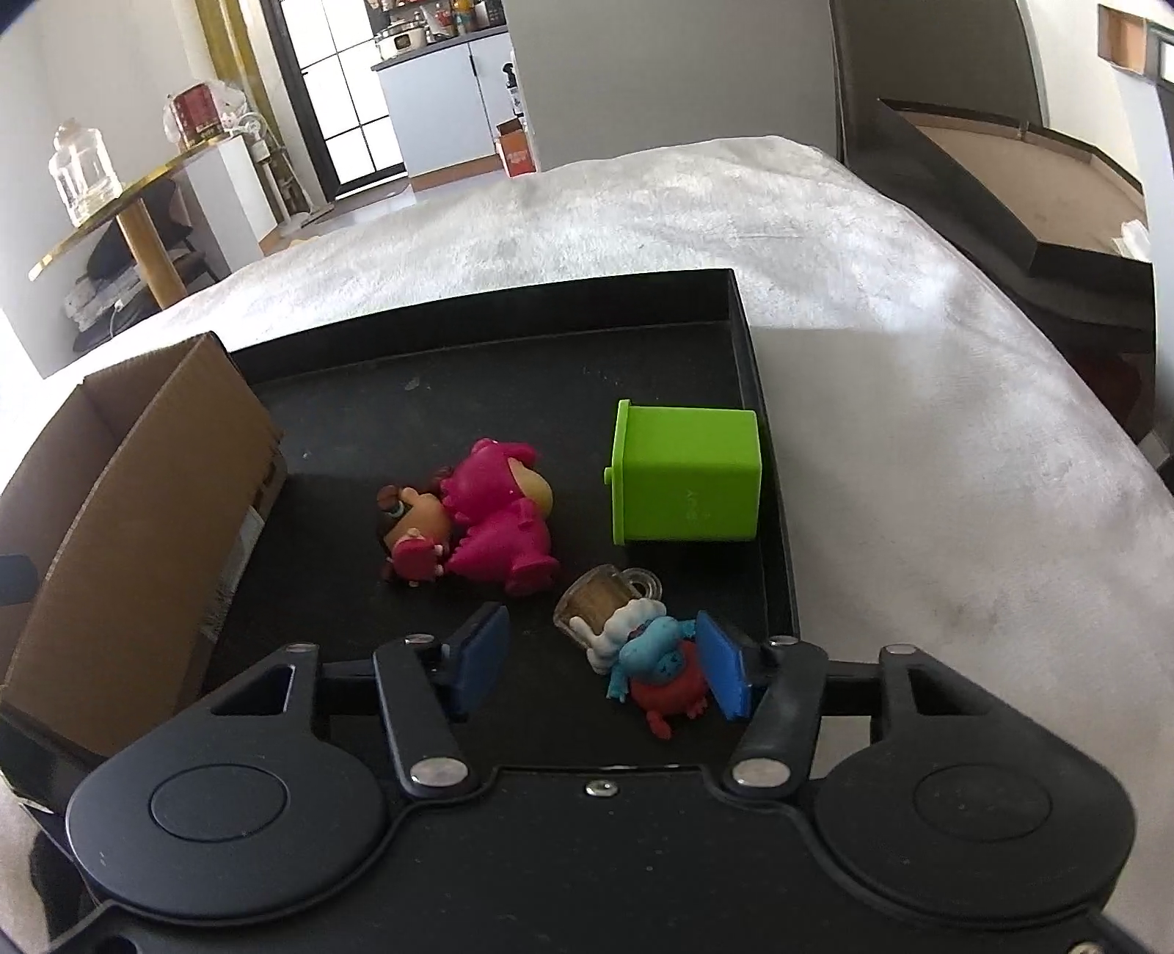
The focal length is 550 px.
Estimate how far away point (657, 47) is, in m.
1.15
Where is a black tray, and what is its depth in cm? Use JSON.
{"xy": [381, 398], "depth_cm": 30.5}
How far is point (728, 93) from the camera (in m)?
1.25
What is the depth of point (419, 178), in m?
2.45
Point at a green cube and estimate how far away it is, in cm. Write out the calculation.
Position in the image: (682, 475)
Edges: (604, 471), (761, 471)
Size in pixels = 761 - 604 = 157 px
True size: about 5.0 cm
Depth = focal length * true size / size in pixels = 550 * 5.0 / 157 = 17.5 cm
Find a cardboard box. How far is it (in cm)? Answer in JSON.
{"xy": [136, 505], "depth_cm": 15.9}
